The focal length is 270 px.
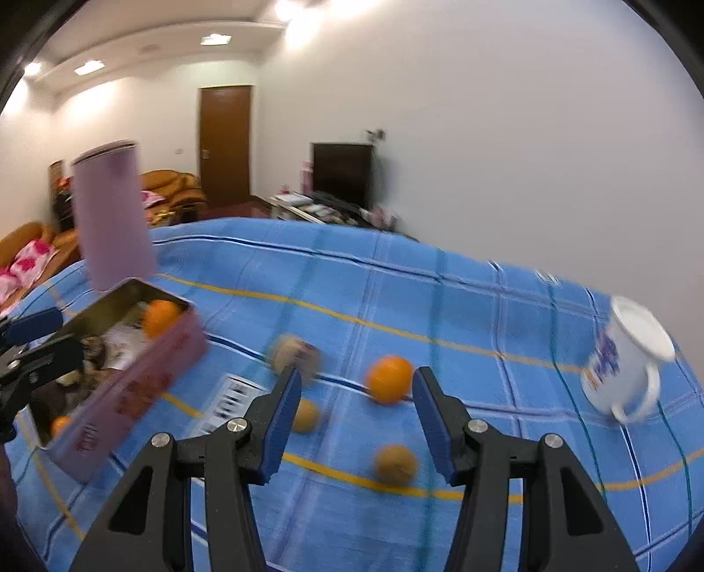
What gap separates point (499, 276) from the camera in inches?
11.51

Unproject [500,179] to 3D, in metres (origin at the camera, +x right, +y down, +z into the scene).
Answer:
(0.679, -0.580, 1.036)

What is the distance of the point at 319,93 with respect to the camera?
1.91 metres

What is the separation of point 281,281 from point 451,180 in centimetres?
127.7

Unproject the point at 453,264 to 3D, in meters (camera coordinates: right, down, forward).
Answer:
(0.118, -0.047, 0.309)

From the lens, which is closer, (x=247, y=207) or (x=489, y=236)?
(x=489, y=236)

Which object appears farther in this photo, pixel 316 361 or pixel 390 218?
pixel 390 218

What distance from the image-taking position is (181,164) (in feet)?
9.93

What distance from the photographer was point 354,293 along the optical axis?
30.6 centimetres

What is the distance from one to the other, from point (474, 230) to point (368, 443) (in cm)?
131.6

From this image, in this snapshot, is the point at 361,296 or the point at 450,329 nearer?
the point at 450,329

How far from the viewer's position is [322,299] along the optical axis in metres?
0.30

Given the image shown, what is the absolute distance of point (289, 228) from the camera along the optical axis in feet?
1.18

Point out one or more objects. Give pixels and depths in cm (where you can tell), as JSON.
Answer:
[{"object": "pink kettle", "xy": [112, 220]}, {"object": "metal tin", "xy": [132, 387], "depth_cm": 14.6}, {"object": "white mug", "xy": [629, 360]}, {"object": "cut purple fruit", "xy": [294, 352], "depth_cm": 20.0}]

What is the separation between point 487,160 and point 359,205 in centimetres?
89.5

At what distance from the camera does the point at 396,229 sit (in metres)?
1.68

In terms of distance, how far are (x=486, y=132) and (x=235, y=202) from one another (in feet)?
12.94

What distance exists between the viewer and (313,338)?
0.843 feet
